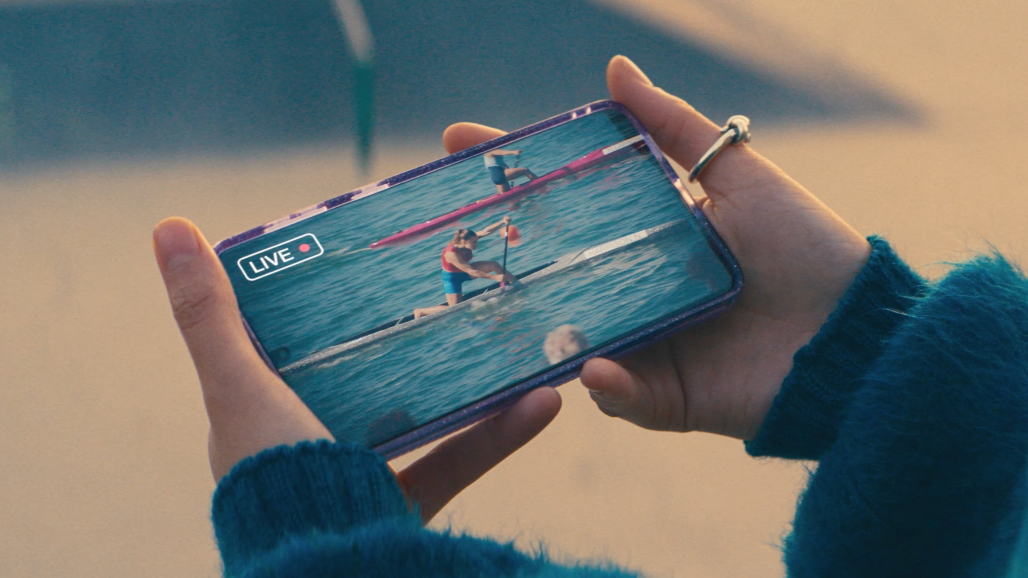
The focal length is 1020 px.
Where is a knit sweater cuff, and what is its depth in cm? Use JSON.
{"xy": [837, 360], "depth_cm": 33.4}
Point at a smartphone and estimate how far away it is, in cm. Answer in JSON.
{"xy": [478, 278], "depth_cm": 33.5}
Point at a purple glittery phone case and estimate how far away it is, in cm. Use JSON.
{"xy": [453, 220], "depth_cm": 34.5}
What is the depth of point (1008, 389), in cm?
30.2
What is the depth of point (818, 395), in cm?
33.5
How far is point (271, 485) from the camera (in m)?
0.282
